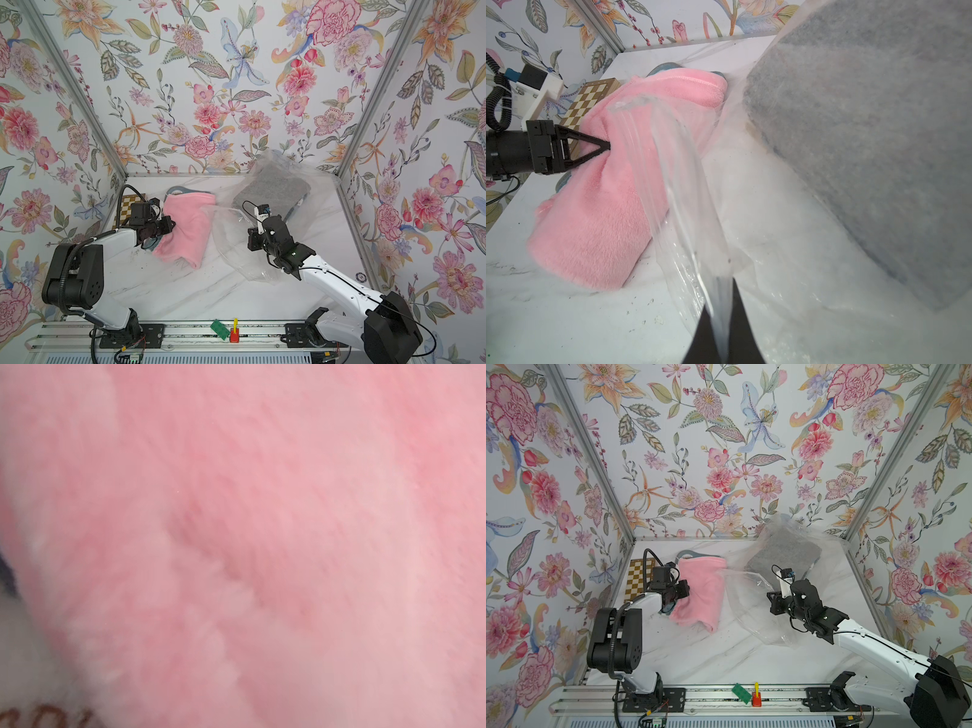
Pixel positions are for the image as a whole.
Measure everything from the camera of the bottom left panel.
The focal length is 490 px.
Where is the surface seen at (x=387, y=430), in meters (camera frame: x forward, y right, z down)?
(0.100, 0.031, -0.023)

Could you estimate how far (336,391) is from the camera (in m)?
0.091

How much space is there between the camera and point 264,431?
79 millimetres

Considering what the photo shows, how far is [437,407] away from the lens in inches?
4.14

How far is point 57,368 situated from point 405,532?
7.1 cm

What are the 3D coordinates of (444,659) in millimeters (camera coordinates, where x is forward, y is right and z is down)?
(107, 45, 23)

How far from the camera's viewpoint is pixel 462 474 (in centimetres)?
10.8

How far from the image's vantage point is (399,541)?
9.9 centimetres

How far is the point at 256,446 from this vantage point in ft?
0.257

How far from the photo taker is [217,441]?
0.077 meters

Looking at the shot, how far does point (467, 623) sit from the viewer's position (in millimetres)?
109

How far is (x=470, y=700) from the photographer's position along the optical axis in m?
0.108

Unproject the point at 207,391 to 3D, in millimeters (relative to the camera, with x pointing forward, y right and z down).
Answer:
(77, -5, -23)
